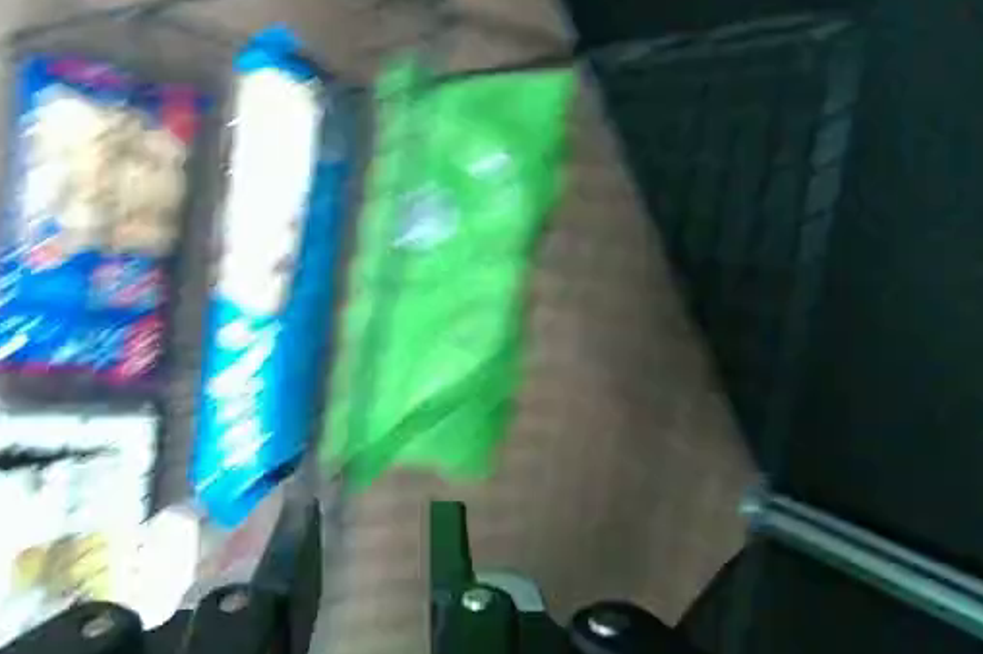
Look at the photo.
the green bag near 463,182 distance (gripper tips)	9 centimetres
